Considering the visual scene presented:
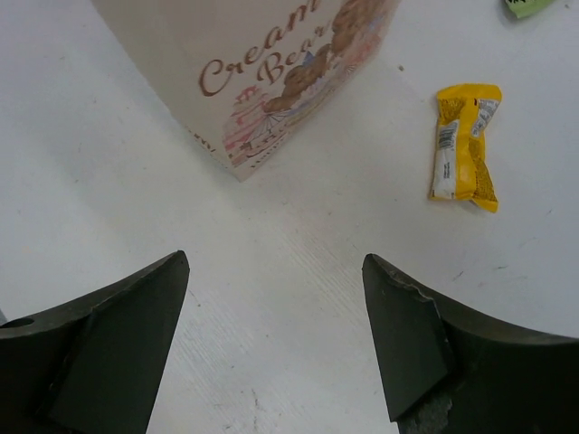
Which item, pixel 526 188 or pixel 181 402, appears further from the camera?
pixel 526 188

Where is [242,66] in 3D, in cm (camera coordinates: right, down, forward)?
(-2.6, -8.5, 19.2)

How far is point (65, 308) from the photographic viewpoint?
0.283 ft

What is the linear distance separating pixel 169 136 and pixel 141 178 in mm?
53

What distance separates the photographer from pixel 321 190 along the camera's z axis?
364 millimetres

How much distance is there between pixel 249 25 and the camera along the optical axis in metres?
0.167

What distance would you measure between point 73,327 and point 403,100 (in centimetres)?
38.1

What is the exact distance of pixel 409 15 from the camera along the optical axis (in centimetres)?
39.6

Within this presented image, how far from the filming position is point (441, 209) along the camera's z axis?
360 millimetres

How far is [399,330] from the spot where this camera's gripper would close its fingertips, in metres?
0.063

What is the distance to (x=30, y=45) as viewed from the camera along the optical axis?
393 millimetres

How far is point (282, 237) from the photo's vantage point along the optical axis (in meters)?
0.357

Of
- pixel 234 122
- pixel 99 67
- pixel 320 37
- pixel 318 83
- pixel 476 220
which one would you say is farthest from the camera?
pixel 99 67

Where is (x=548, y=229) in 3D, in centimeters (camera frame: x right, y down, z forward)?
(26.3, 0.7, 35.6)

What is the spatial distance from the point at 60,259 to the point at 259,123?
0.252 m

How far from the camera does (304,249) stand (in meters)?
0.355

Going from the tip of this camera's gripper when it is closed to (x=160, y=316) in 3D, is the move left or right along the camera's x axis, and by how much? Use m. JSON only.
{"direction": "left", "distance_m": 0.037}

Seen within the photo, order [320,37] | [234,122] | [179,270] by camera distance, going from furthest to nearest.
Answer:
1. [234,122]
2. [320,37]
3. [179,270]

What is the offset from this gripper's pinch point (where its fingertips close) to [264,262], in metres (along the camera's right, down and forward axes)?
(-0.019, 0.023, 0.203)

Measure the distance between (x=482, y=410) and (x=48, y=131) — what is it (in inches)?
17.71

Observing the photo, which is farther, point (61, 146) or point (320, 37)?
point (61, 146)

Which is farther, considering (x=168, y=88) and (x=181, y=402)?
(x=181, y=402)

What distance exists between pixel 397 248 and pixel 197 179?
215 millimetres

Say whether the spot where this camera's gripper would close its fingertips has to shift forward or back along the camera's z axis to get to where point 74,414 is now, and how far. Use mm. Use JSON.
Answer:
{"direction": "back", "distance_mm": 75}

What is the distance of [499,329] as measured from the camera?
72 millimetres

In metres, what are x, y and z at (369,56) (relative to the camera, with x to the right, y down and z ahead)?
(0.083, -0.172, 0.365)

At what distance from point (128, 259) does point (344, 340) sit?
0.228 m
